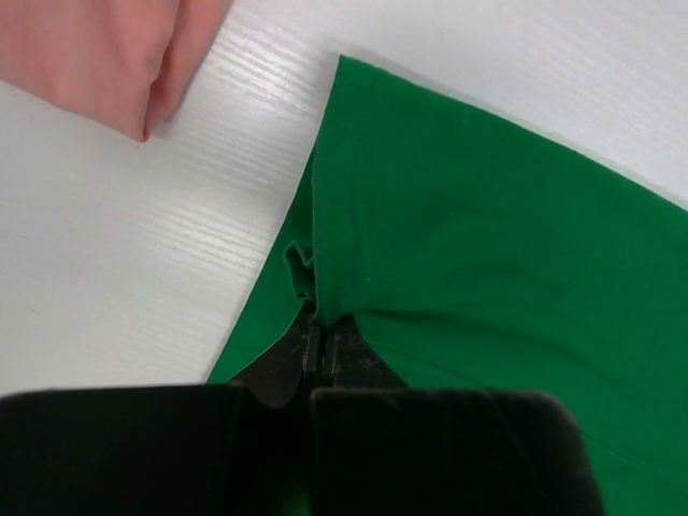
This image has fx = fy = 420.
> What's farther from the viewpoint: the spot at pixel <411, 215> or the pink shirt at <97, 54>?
spot at pixel <411, 215>
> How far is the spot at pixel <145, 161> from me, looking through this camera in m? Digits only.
0.181
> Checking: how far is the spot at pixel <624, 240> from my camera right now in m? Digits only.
0.200
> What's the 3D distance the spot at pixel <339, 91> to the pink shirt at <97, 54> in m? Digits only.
0.088
